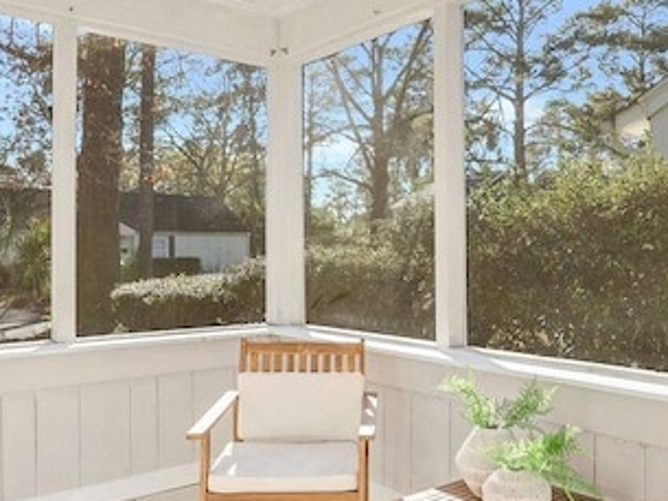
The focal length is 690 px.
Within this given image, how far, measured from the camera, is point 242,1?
4.01m

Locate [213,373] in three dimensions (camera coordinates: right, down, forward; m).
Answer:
(-0.65, 0.69, 3.96)

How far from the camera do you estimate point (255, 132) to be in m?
4.27

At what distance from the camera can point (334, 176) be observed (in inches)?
156

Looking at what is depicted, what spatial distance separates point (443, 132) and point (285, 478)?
5.43 ft

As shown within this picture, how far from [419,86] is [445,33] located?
1.11 feet

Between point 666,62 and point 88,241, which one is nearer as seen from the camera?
point 666,62

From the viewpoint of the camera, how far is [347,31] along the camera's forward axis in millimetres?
3723

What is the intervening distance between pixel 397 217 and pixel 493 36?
1.02 meters

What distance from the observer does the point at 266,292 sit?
428 centimetres

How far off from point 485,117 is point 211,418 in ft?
5.71

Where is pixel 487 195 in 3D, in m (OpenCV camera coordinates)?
(0.69, -0.24, 3.02)

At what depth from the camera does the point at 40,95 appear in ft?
11.9

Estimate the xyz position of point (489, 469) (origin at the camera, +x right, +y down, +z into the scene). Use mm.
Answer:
(537, 748, 2296)

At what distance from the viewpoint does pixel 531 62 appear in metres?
2.85

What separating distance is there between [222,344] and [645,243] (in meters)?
2.41

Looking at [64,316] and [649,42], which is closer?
[649,42]

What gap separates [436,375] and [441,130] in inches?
44.4

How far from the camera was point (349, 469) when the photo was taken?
8.66ft

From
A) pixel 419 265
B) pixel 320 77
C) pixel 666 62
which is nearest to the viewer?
pixel 666 62

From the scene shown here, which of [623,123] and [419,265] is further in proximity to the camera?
[419,265]

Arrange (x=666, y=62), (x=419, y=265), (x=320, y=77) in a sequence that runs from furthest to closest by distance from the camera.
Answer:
(x=320, y=77)
(x=419, y=265)
(x=666, y=62)

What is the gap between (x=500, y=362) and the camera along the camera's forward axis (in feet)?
9.37
